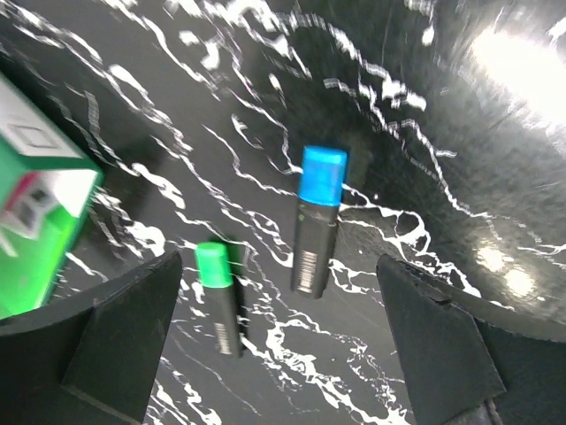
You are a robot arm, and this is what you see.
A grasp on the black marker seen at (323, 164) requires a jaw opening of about 2.5 cm.
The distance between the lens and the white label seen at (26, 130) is 25.6 cm.
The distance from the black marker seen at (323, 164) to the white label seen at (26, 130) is 22.5 cm.
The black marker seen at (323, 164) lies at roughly 20.6 cm from the camera.
